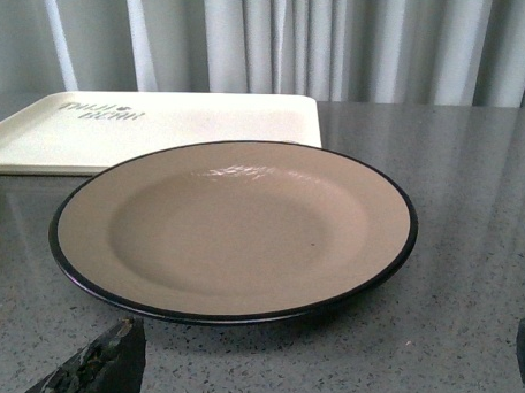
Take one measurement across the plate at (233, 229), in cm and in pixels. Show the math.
Physical span ≈ 21.2 cm
Edges: (48, 233), (417, 233)
Span in pixels = 417 - 48 = 369 px
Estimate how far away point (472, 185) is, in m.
0.440
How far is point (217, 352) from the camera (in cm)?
24.8
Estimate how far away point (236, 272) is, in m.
0.285
